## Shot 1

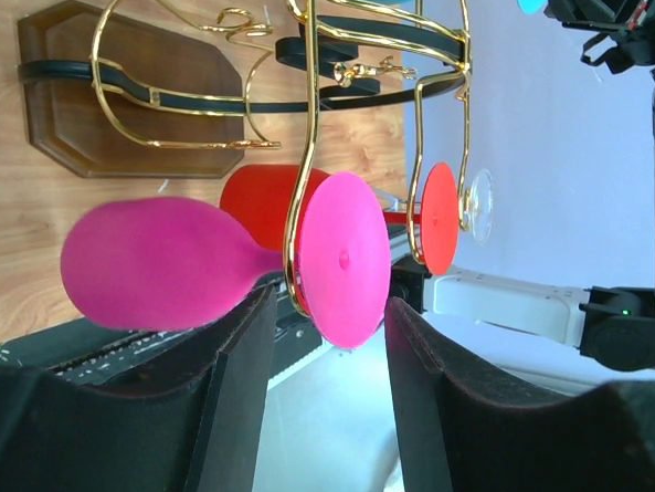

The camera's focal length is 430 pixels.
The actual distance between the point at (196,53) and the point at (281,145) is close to 6 inches.
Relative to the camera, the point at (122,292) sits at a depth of 8 inches.
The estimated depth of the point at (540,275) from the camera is 32 inches.
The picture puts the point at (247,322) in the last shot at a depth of 4 inches.
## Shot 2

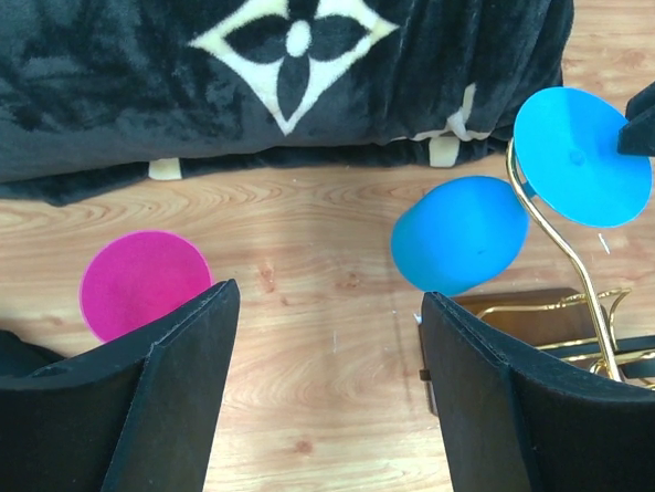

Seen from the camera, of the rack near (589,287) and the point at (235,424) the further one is the point at (235,424).
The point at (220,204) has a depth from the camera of 19 inches.
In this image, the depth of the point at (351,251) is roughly 19 inches.
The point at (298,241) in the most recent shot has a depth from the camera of 19 inches.
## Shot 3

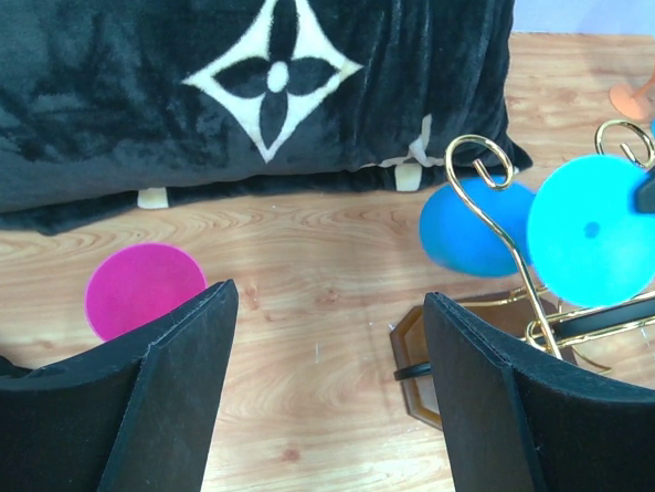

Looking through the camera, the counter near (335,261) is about 20 inches away.
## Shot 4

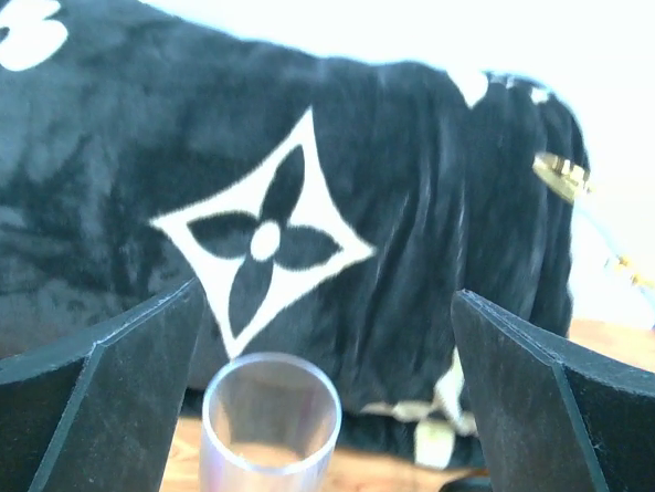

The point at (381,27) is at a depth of 19 inches.
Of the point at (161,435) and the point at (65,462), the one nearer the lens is the point at (65,462).
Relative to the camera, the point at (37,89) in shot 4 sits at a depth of 12 inches.
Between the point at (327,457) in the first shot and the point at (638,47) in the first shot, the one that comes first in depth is the point at (638,47) in the first shot.
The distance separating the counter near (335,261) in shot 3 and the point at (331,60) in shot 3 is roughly 9 inches.
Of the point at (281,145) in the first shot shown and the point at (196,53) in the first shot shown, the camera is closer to the point at (196,53) in the first shot shown.
